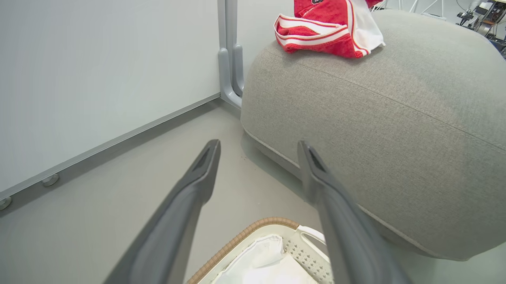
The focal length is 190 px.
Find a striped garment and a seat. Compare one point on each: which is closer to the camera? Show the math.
Striped garment: at (327, 34), depth ≈ 33.5 cm
Seat: at (379, 118), depth ≈ 30.3 cm
Compare the depths: 30.3 < 33.5
Closer to the camera: seat
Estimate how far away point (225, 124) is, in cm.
74.0
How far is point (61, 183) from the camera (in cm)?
51.6
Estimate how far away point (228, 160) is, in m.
0.62
